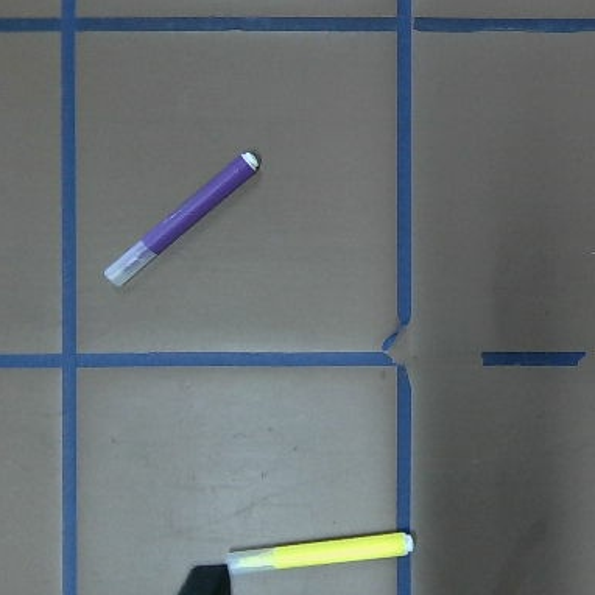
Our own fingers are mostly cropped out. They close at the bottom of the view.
1. How far must the jaws travel forward to reach the level of the purple pen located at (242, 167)?
A: 361 mm B: 1654 mm C: 996 mm D: 600 mm
A
2. In the wrist camera's image, what's the vertical gap between the purple pen and the gripper's pointing direction?
A: 122 mm down B: 122 mm up
B
3. Work out how far left or right the purple pen is from the claw.
A: 124 mm to the right B: 124 mm to the left
B
